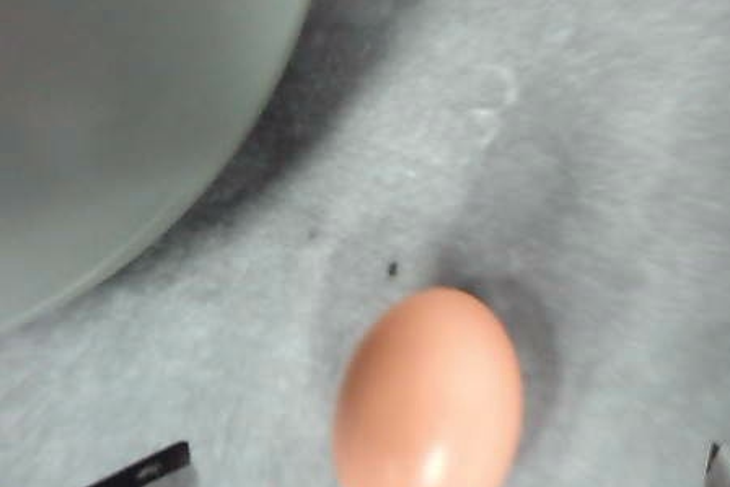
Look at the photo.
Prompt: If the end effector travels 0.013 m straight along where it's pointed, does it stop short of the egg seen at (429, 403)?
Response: Yes

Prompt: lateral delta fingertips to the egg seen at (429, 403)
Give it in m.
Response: Left by 0.005 m

